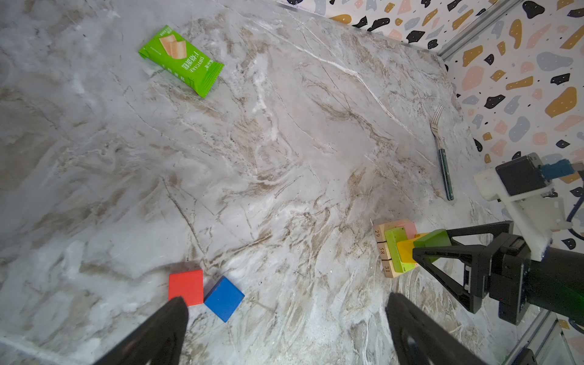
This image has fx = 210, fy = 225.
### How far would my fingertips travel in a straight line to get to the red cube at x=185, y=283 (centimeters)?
About 14.9 centimeters from the red cube at x=185, y=283.

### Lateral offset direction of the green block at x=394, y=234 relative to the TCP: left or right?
The green block at x=394, y=234? right.

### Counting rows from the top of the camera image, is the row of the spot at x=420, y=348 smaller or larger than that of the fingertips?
The row number is larger for the spot at x=420, y=348.

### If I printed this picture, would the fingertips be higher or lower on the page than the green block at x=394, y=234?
In the picture, the fingertips appear lower than the green block at x=394, y=234.

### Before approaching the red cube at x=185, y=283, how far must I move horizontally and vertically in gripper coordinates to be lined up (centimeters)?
To line the gripper up with the red cube at x=185, y=283 in its own frame, it should move 9.8 centimeters to the left and 7.6 centimeters down.

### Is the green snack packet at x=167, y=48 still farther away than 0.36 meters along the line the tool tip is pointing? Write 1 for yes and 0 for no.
0

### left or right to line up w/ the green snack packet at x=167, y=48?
Going by the photo, left.

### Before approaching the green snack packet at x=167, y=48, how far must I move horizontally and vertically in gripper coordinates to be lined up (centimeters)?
You'd move 14.3 centimeters to the left and 12.1 centimeters up.

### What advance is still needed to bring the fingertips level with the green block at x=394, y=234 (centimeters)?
I'd say 19.1 centimeters.

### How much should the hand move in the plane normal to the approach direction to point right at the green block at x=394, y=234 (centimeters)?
The sideways and vertical offset from the gripper's axis to the green block at x=394, y=234 is 16.6 centimeters to the right and 10.9 centimeters down.

